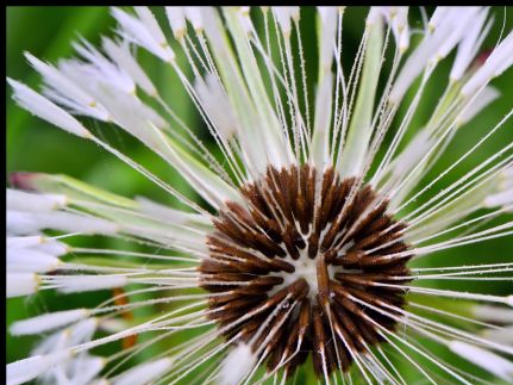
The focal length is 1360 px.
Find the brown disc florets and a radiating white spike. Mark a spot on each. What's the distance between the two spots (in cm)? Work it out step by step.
Brown disc florets: at (306, 267), depth ≈ 8.2 cm
Radiating white spike: at (512, 48), depth ≈ 8.2 cm
Gap across the image ≈ 1.8 cm
Depth gap = 8.2 - 8.2 = 0.0 cm
Distance = √(gap across the image² + depth gap²) = √(1.8² + 0.0²) = 1.8 cm
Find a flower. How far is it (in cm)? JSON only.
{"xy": [301, 212], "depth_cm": 8.2}
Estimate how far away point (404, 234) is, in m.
0.08
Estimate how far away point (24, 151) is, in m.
0.11
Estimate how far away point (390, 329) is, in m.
0.08
